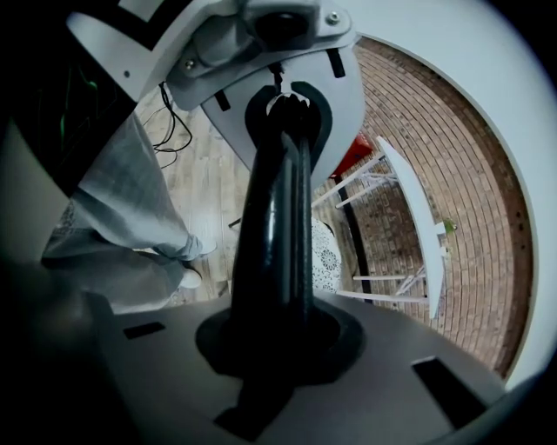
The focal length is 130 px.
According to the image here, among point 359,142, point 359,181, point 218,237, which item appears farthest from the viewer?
point 359,181

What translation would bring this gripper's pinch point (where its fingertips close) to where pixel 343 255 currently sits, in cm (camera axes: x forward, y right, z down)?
(104.3, 59.4, 29.0)

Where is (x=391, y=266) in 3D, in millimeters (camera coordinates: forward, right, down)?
(906, 952, 405)

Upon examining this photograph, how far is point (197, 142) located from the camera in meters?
0.906

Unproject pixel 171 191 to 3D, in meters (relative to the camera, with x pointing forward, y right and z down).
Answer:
(0.738, -0.756, -0.193)

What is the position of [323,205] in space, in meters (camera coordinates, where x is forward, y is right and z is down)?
(1.249, 0.413, -0.139)

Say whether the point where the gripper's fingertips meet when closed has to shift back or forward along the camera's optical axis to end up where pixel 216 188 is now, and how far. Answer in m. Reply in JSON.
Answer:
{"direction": "forward", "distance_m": 0.765}

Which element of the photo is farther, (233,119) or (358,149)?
(358,149)

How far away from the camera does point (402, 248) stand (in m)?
0.829

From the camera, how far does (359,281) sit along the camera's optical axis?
1134mm

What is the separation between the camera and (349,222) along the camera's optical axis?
4.267 feet

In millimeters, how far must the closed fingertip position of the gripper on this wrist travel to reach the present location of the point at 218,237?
793

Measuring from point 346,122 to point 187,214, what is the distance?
0.947 m

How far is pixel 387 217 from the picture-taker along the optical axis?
0.948 metres

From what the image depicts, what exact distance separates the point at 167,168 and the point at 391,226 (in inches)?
72.26

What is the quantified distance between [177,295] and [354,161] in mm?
1803

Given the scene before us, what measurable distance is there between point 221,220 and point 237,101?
856mm

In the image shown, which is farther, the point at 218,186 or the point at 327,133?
the point at 218,186

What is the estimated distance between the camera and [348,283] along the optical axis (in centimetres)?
108.0

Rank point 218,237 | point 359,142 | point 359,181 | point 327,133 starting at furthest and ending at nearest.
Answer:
point 359,181 > point 359,142 > point 218,237 > point 327,133

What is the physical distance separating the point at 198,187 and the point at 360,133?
1482mm

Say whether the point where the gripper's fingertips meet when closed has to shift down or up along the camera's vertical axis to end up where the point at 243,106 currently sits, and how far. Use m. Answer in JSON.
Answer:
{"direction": "up", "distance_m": 0.122}

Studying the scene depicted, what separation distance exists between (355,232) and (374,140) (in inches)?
36.43

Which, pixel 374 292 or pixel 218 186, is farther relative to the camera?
pixel 374 292

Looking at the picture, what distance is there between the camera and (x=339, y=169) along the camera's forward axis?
1302 millimetres

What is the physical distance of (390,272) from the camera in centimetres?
90.6

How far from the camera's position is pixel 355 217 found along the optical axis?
124.6cm
